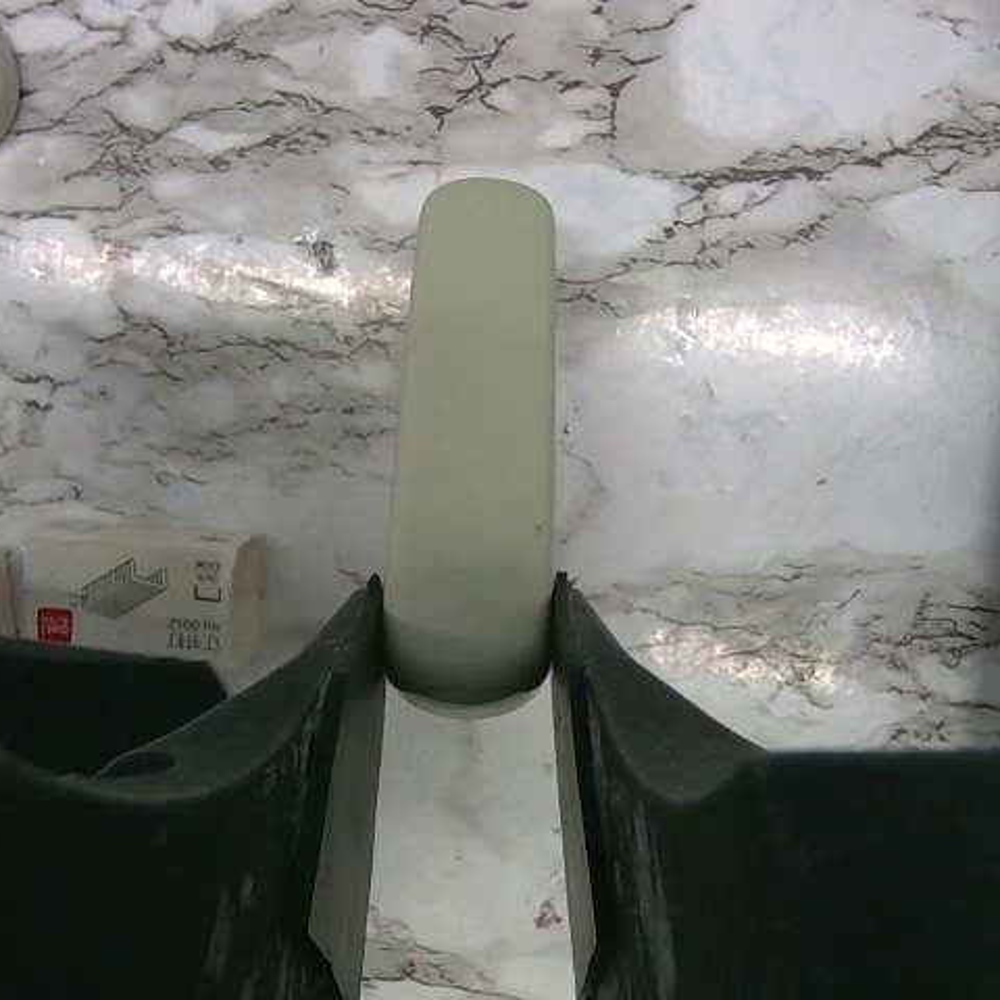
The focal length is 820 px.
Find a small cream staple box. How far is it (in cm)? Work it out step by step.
Pixel: (155, 592)
Endpoints: (20, 585), (259, 603)
Size in pixels = sqrt((259 - 20)^2 + (603 - 585)^2) = 240 px
Real size: about 5.7 cm
Distance from the camera = focal length * real size / size in pixels = 820 * 5.7 / 240 = 19.5 cm
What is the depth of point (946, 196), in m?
0.190
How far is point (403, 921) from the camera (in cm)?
22.5
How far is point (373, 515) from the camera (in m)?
0.208
